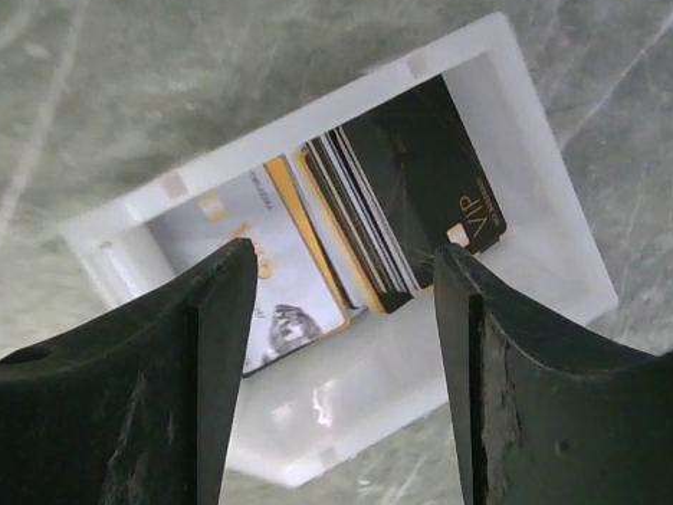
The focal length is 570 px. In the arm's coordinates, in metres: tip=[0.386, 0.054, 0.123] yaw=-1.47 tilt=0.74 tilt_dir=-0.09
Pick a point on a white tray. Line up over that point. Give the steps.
White tray: at (550, 213)
Spot straight below the gripper: (319, 184)
Gap right in the picture ≈ 0.082 m
Gap up in the picture ≈ -0.004 m
Picture right, in the arm's axes = (cos(yaw), sin(yaw)) = (cos(-1.47), sin(-1.47)) = (0.101, -0.995)
Picture up, in the arm's axes = (-sin(yaw), cos(yaw)) = (0.995, 0.101)
Move = gap right * picture right + gap up * picture up = 0.082 * (0.101, -0.995) + (-0.004) * (0.995, 0.101) = (0.004, -0.082) m
New position = tip + move = (0.386, 0.054) + (0.004, -0.082) = (0.390, -0.028) m
Distance to move = sqrt(0.004^2 + (-0.082)^2) = 0.082 m
Already lined up (within 0.02 m)? 0.082 >= 0.02, so no
